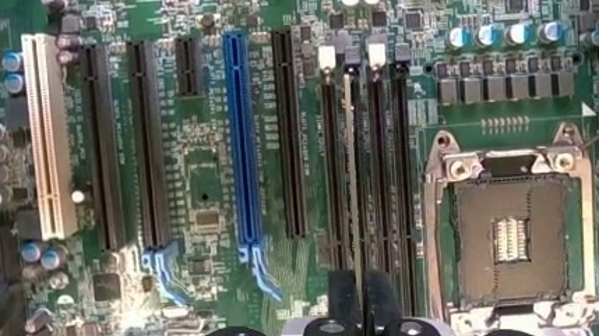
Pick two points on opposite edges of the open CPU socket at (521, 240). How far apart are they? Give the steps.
Actual span ~ 6.3 cm
Opposite edges: (457, 244), (593, 236)
Span in the image = sqrt((593 - 457)**2 + (244 - 236)**2) = 136 px
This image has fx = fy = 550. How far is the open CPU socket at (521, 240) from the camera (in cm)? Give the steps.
Distance from the camera = focal length * actual span / span in the image = 550 * 6.3 / 136 = 25.5 cm
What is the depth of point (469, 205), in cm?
24.6
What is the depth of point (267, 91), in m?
0.243
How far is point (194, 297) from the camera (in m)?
0.249
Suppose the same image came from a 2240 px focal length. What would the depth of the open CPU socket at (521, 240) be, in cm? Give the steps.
Distance from the camera = focal length * actual span / span in the image = 2240 * 6.3 / 136 = 103.8 cm
